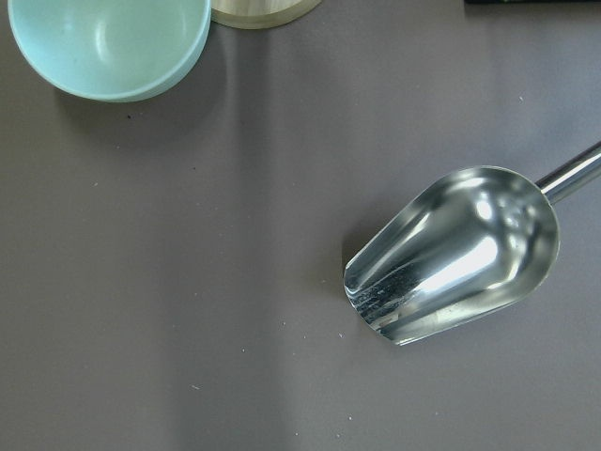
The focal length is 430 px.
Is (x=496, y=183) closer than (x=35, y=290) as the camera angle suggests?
Yes

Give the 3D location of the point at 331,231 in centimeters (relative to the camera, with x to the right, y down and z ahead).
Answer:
(2.3, 0.6, 32.9)

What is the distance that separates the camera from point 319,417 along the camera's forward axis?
0.328m

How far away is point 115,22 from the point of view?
1.067 ft

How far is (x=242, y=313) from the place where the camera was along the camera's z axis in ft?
1.085

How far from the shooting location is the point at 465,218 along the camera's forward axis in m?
0.301

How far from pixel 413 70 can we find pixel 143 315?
0.277 metres

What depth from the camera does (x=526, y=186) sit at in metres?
0.284

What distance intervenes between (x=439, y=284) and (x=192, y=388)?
200 millimetres

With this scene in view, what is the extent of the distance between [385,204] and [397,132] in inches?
2.18

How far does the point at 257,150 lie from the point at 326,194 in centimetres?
6.2

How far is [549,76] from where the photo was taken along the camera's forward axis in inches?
12.73

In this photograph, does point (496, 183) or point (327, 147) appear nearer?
point (496, 183)

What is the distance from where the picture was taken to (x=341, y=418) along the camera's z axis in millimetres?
328

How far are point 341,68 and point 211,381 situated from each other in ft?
0.847

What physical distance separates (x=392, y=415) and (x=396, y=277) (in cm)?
10.7

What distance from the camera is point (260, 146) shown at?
0.331 meters

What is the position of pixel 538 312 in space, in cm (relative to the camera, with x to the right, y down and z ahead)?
(17.6, 6.6, 32.3)

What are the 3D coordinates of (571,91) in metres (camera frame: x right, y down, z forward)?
(0.201, -0.099, 0.323)

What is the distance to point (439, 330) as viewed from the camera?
1.019 feet
